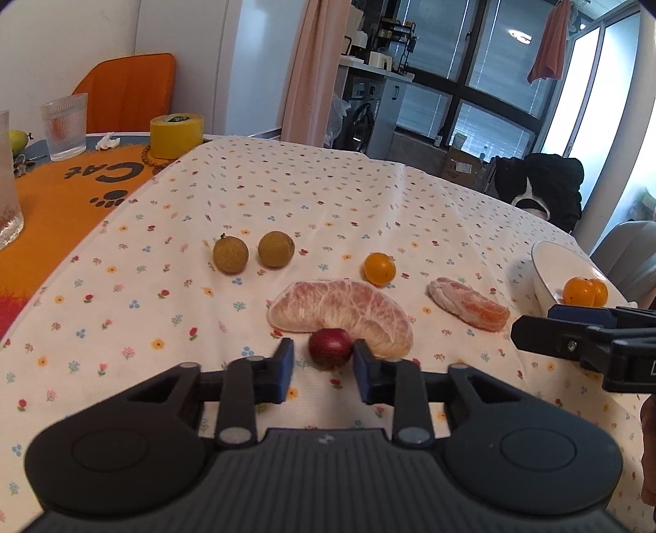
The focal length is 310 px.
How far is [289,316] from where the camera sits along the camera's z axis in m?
0.177

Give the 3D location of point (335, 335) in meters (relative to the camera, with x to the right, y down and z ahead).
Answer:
(0.006, 0.032, 0.159)

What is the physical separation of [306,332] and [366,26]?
112.82 inches

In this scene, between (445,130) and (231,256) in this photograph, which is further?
(445,130)

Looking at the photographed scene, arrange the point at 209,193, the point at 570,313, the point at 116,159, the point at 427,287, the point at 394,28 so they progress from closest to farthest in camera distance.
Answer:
the point at 570,313
the point at 427,287
the point at 209,193
the point at 116,159
the point at 394,28

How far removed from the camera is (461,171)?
2.167 metres

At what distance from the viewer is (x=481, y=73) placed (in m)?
1.937

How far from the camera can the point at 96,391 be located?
0.118 metres

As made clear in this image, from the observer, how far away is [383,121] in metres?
2.108

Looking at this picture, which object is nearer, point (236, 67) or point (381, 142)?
point (236, 67)

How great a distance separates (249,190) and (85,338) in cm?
22.0

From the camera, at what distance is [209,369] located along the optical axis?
144 millimetres

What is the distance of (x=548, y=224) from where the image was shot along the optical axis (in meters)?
0.479

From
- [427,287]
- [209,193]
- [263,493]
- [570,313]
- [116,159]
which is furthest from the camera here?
[116,159]

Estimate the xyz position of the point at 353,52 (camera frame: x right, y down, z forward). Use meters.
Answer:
(0.186, -1.467, 1.623)

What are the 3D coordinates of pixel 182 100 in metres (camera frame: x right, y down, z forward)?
(-0.452, -0.552, 0.776)

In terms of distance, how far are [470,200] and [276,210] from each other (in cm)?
32.7

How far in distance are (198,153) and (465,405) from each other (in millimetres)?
362

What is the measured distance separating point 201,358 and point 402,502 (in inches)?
5.22

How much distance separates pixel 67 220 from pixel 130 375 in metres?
0.204

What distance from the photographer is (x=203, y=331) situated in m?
0.157

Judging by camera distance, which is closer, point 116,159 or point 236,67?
point 116,159

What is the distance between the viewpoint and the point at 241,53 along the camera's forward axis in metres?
0.683
